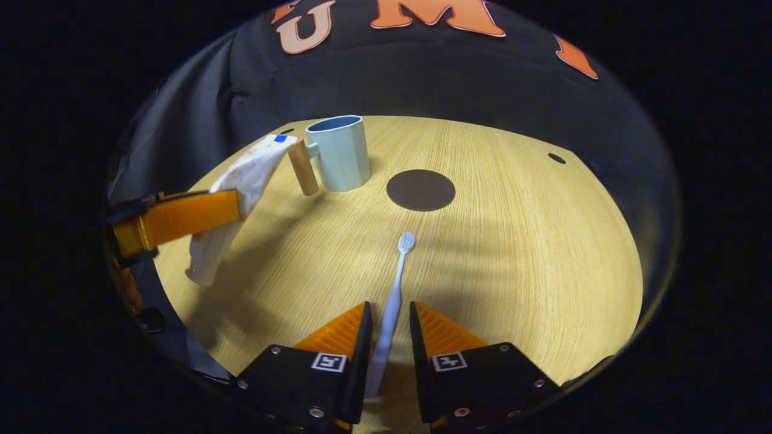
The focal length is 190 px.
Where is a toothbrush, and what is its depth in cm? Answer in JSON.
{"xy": [395, 283], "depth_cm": 15.1}
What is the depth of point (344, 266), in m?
0.170
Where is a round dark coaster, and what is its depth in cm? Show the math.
Position in the image: (420, 189)
Opposite edges: (386, 190), (455, 190)
Size in the image = 455 − 386 = 69 px
Real size ≈ 8.8 cm
Depth = focal length × real size / size in the image = 190 × 8.8 / 69 = 24.2 cm
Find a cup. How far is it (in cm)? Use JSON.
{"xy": [338, 154], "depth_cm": 20.3}
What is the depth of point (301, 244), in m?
0.191
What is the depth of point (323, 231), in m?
0.202
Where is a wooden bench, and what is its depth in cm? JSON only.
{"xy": [513, 241], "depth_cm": 17.2}
